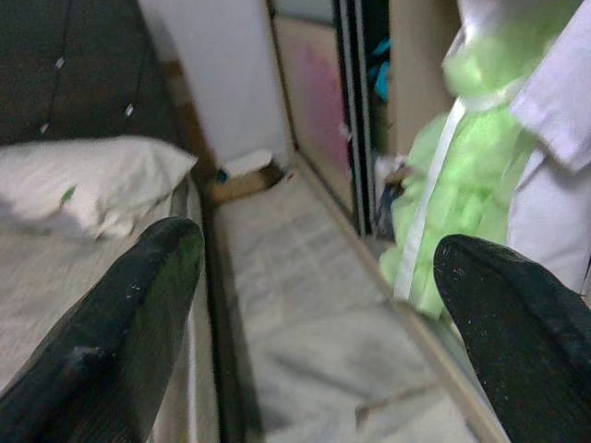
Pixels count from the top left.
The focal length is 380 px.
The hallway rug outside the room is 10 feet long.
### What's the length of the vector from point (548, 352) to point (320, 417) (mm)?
880

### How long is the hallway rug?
The hallway rug is 10 feet long.

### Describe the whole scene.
A bed with a dark tufted headboard and a pale pillow is on the left, beside a narrow walkway. On the right is a wardrobe with sliding doors, with bright green and white fabric hanging in front of it. Two dark gripper fingers reach in from the bottom corners.

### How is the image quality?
Dim and rather blurry.

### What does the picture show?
It shows a bedroom with a bed on the left, a narrow strip of floor, and an open wardrobe on the right, seen between two dark gripper fingers.

